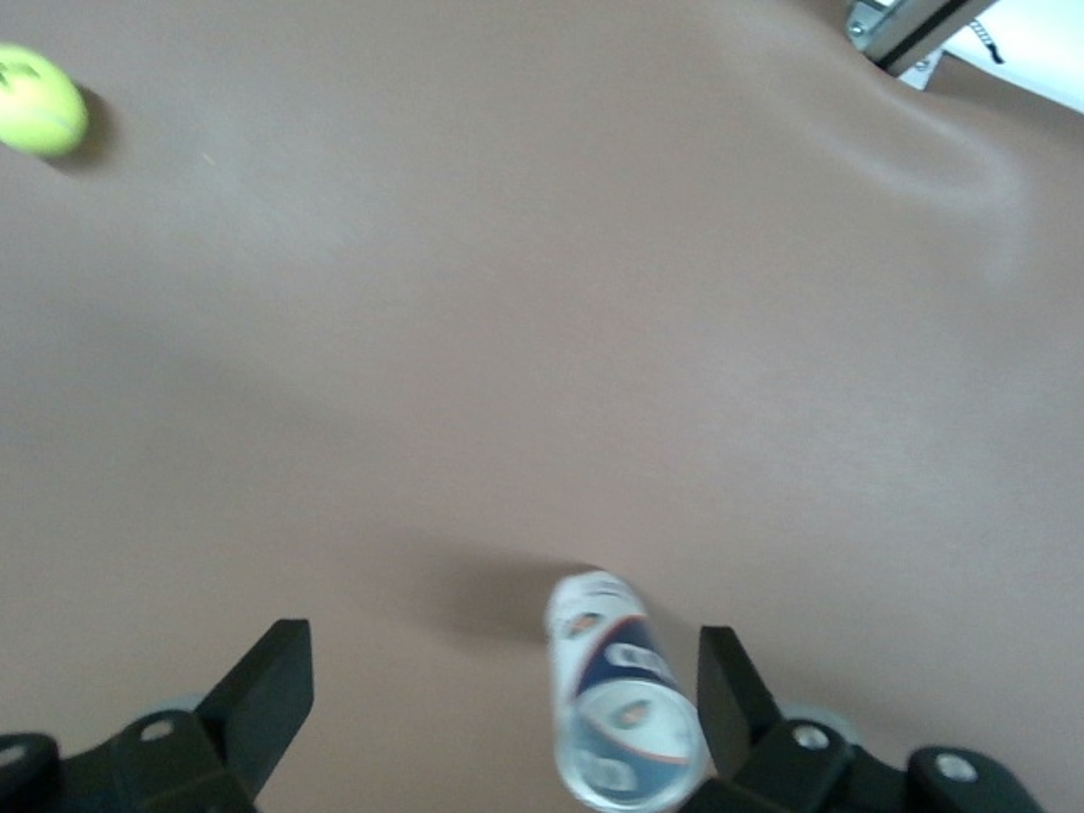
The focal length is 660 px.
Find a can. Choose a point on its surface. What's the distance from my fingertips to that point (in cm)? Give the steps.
Where the fingertips would meet: pixel (506, 662), depth ≈ 16.4 cm
Can: pixel (630, 752), depth ≈ 34.6 cm
Ahead = object depth − fingertip depth = 34.6 − 16.4 = 18.2 cm
Right of the fingertips ≈ 5.5 cm
Down from the fingertips ≈ 11.8 cm
Distance = √(ahead² + right² + down²) = √(18.2² + 5.5² + 11.8²) = 22.4 cm
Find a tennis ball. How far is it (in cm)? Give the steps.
Position in the image: (43, 110)
Opposite edges: (44, 58), (44, 154)
Apparent span = 154 − 58 = 96 px
Actual span ≈ 6.6 cm
Distance = focal length × actual span ÷ apparent span = 660 × 6.6 ÷ 96 = 45.4 cm
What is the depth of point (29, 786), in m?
0.094
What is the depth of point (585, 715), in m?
0.350
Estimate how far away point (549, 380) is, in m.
0.539
